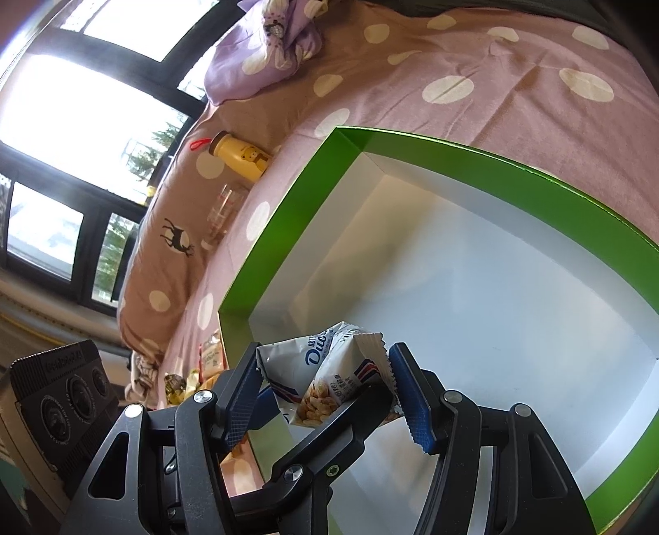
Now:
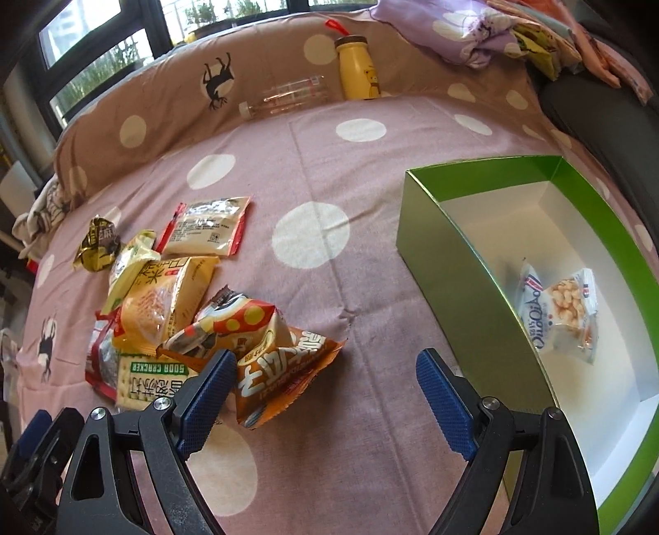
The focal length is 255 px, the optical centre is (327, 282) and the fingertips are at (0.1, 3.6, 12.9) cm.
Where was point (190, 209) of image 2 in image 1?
[204, 346]
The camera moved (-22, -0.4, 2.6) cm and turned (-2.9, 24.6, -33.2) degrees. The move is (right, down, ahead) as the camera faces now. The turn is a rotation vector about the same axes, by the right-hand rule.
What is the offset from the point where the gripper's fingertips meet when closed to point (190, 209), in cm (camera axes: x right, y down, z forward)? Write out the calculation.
Same point in image 1: (204, 346)
Lens distortion: too large to triangulate
Depth by eye ≈ 23.0 cm
Right of the camera ≈ -14.3 cm
Down from the camera ≈ -7.6 cm
From the fingertips = (right, down, depth) - fingertips = (-14.3, -7.6, 23.0) - (0.1, 3.6, 12.9) = (-14.4, -11.2, 10.1) cm
Between the fingers? no
